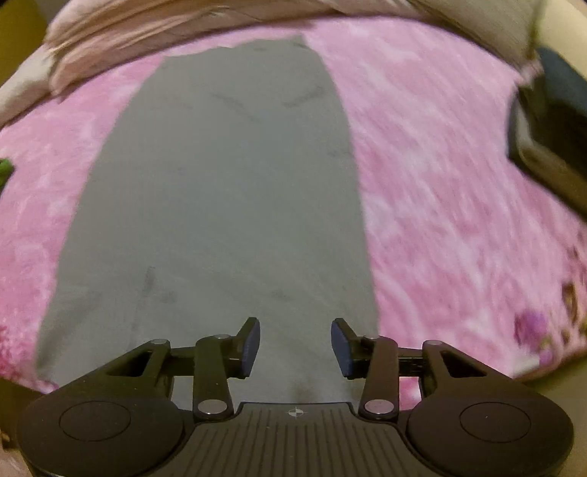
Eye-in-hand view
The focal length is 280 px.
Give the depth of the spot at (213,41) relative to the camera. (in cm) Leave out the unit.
55.7

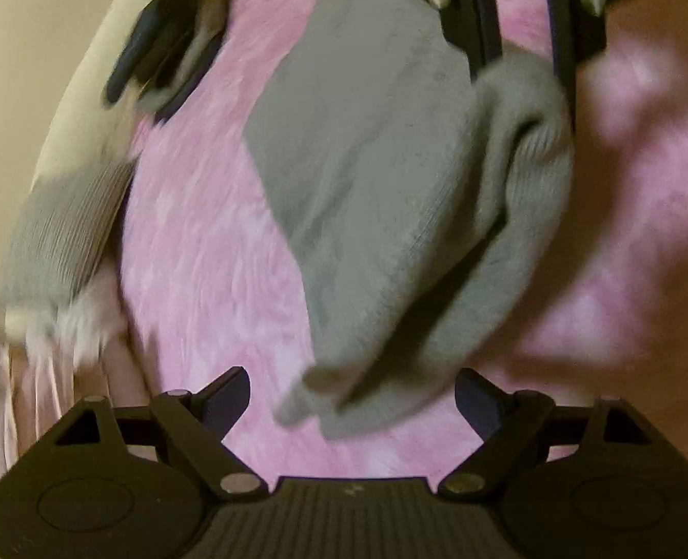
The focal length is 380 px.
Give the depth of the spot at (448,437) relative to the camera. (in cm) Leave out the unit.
18.4

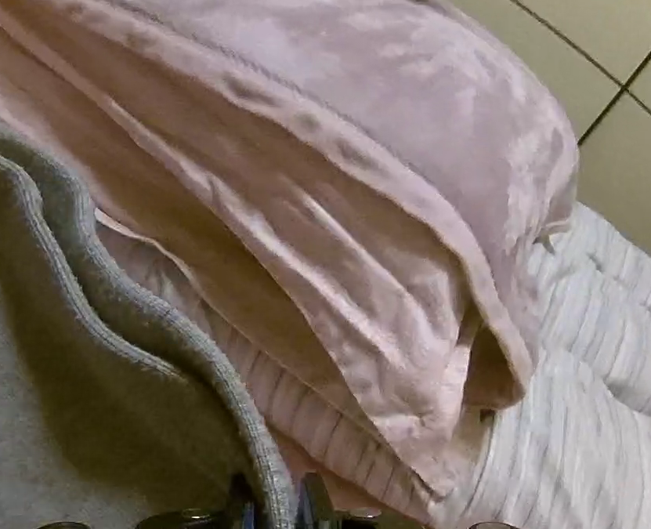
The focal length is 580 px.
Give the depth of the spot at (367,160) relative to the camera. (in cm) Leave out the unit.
35.2

